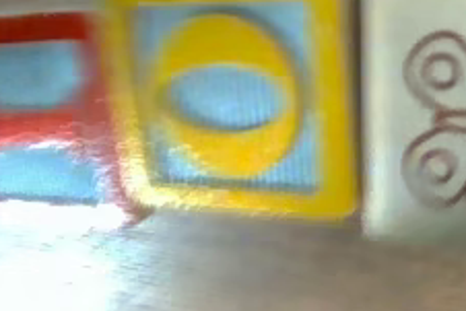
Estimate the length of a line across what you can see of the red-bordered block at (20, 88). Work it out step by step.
Physical size: about 2.7 cm
Endpoints: (5, 17), (46, 206)
Apparent size = sqrt((46 - 5)^2 + (206 - 17)^2) = 193 px
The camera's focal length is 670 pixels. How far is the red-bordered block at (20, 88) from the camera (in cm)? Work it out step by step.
Depth = focal length * physical size / apparent size = 670 * 2.7 / 193 = 9.4 cm
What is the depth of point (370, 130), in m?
0.075
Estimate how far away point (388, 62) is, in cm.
7.1
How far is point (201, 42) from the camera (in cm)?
7.9
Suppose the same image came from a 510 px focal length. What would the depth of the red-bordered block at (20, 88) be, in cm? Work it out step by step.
Depth = focal length * physical size / apparent size = 510 * 2.7 / 193 = 7.1 cm
